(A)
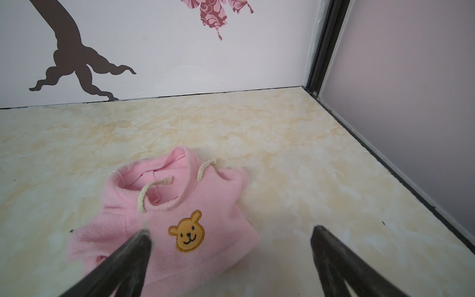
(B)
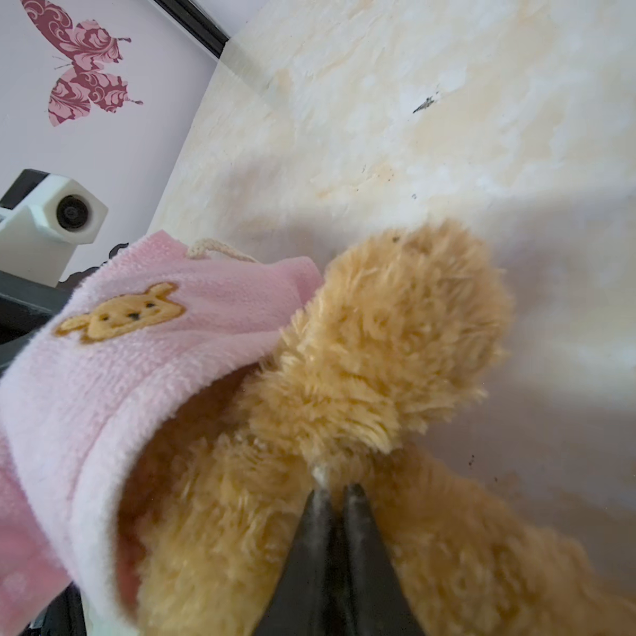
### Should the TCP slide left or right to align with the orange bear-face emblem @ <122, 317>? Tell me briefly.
Left, judging by the image.

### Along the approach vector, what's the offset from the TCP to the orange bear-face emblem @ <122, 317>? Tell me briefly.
3.0 cm.

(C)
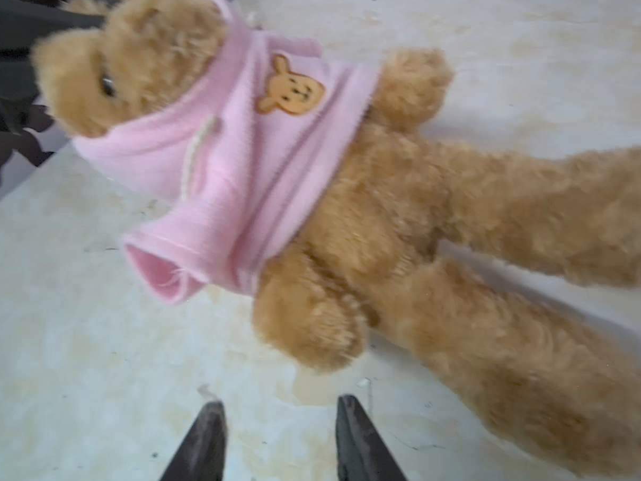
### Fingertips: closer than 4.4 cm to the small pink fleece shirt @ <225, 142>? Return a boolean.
false

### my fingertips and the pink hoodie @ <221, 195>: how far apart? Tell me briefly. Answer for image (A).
Distance is 11.8 cm.

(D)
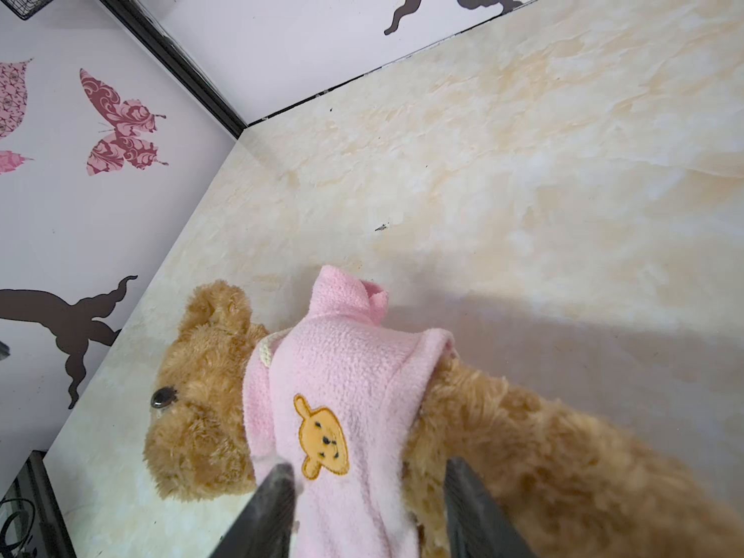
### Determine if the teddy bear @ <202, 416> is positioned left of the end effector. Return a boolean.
true

